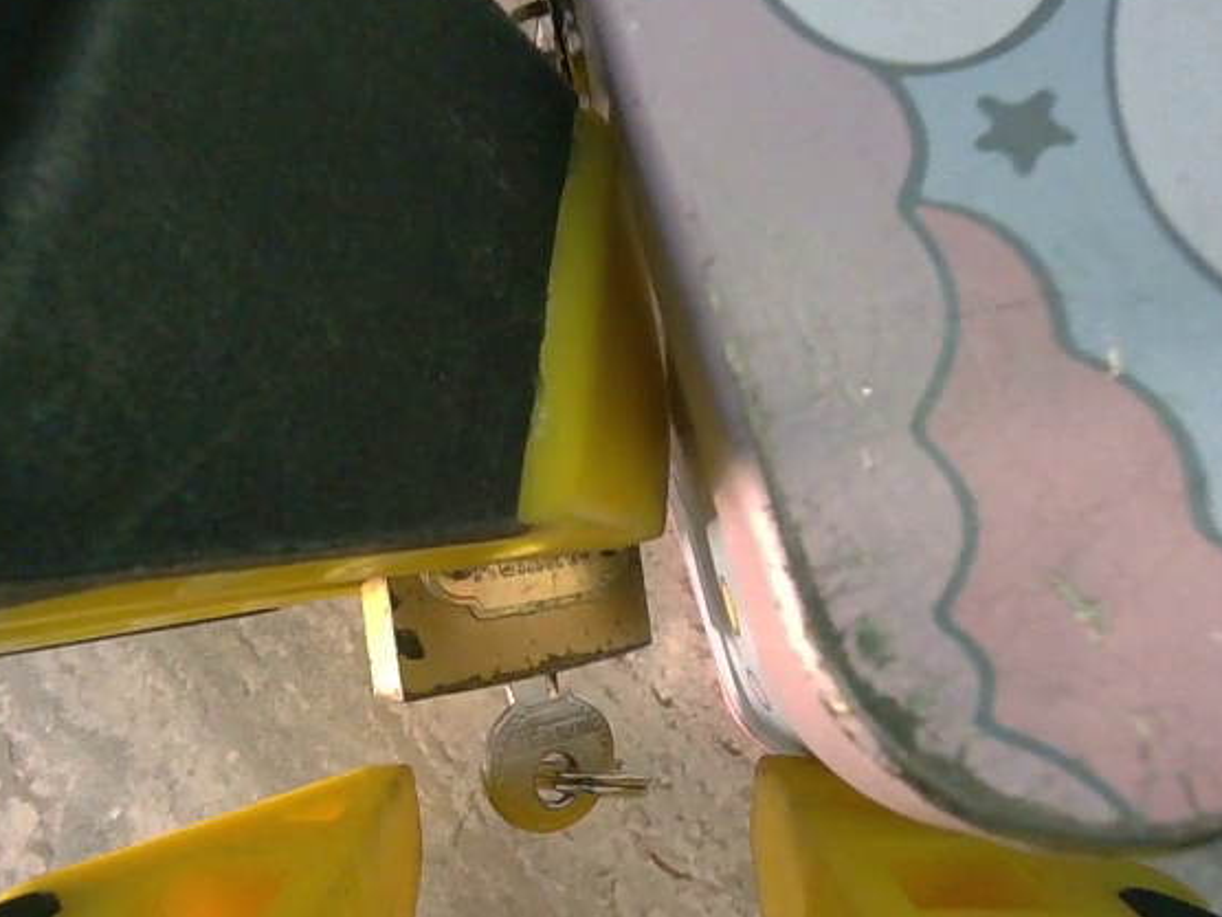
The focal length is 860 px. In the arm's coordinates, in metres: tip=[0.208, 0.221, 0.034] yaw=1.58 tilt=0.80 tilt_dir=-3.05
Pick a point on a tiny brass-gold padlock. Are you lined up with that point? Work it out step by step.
Tiny brass-gold padlock: pixel (510, 627)
Going straight down, the gripper lands at: (586, 803)
Gap right in the image ≈ -0.005 m
Gap up in the image ≈ 0.017 m
Image right, in the arm's axes = (cos(yaw), sin(yaw)) = (cos(1.58), sin(1.58)) = (-0.009, 1.000)
Image up, in the arm's axes = (-sin(yaw), cos(yaw)) = (-1.000, -0.009)
Move = gap right · image right + gap up · image up = -0.005 · (-0.009, 1.000) + 0.017 · (-1.000, -0.009) = (-0.017, -0.005) m
Goal = tip + move = (0.208, 0.221) + (-0.017, -0.005) = (0.191, 0.216) m
Length of the move = √((-0.017)² + (-0.005)²) = 0.018 m
Lined up (within 0.02 m)? 0.018 < 0.02, so yes
